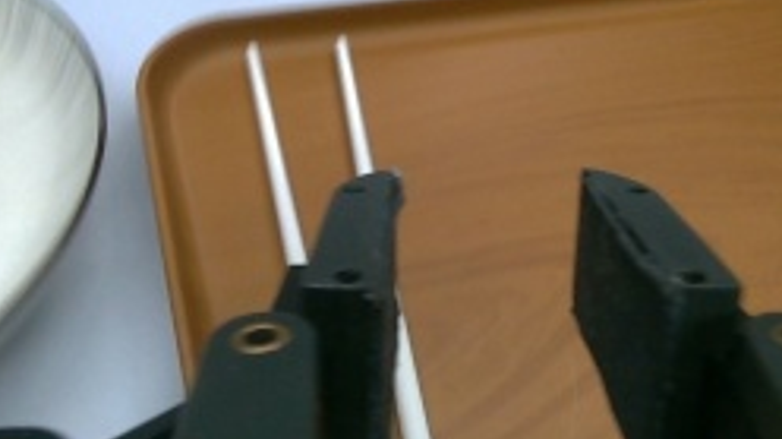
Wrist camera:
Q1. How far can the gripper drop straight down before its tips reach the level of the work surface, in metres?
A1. 0.074

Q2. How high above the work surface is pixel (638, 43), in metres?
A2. 0.000

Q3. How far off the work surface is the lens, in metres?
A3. 0.163

